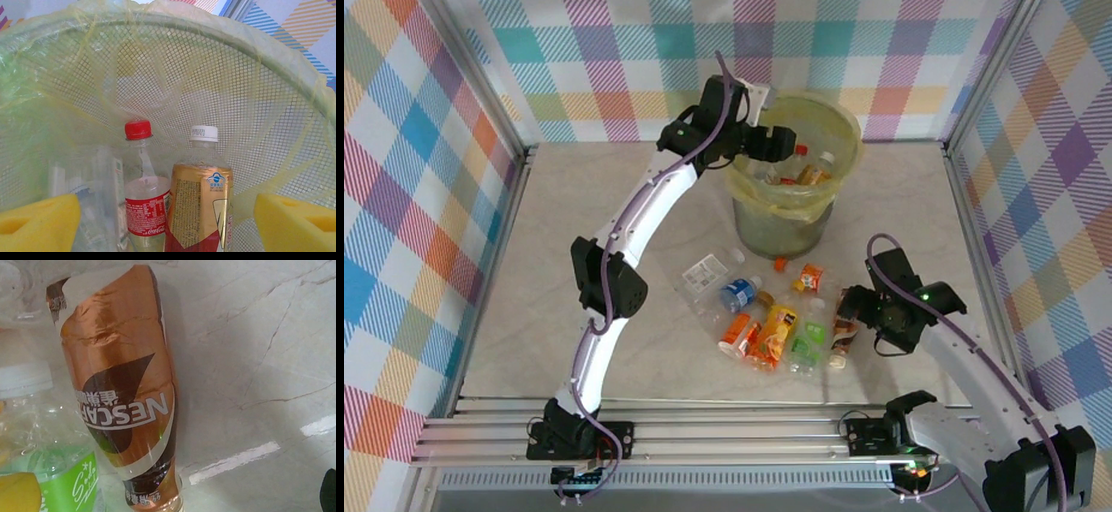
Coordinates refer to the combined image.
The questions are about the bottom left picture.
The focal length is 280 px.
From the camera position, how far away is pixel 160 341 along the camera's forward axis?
142mm

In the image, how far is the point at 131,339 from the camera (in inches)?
5.17

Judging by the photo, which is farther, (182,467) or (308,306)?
(182,467)

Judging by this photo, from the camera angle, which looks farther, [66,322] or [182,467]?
[182,467]

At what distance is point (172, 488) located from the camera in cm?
17.0

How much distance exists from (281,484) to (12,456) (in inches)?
6.73

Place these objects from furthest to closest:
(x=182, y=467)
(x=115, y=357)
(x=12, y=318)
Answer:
(x=182, y=467), (x=12, y=318), (x=115, y=357)

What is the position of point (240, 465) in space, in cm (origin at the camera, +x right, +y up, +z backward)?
(4.8, -5.4, -19.0)

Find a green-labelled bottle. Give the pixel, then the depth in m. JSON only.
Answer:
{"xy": [42, 457], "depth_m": 0.169}

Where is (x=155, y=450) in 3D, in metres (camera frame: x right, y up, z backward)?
(-0.007, -0.034, -0.152)

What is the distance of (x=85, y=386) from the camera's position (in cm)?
13.8

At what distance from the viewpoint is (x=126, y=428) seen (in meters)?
0.141

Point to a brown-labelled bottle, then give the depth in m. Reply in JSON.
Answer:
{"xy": [121, 399], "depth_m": 0.136}

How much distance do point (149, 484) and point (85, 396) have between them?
0.062 meters

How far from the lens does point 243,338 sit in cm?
17.4

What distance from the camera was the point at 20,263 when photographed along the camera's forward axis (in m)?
0.144

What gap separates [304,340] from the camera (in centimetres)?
16.7
